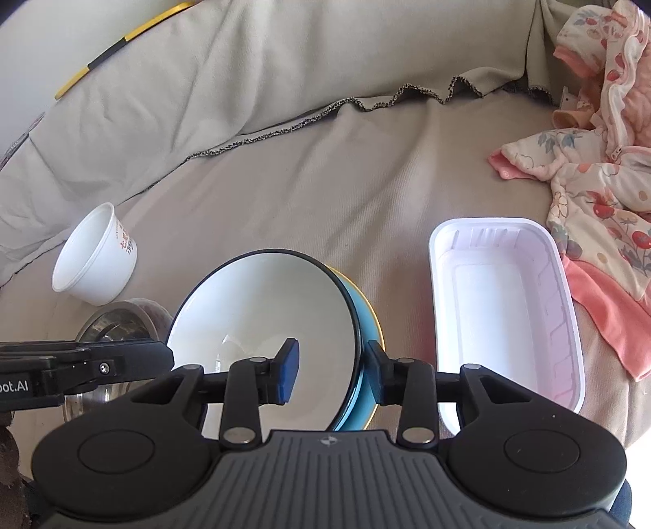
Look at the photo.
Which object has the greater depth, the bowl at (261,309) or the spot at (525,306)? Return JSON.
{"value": "spot at (525,306)"}
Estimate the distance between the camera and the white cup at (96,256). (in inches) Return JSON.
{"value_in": 11.1}
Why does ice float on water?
Ice floats because it is less dense than liquid water.
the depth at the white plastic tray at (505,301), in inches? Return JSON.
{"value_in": 8.9}
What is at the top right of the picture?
It is a piece of light fabric with a fruit print and pink trim.
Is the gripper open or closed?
The gripper is open, with a gap between its two fingers.
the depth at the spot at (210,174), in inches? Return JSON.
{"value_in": 17.2}
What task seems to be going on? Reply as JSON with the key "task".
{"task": "picking up or sorting dishes and containers"}
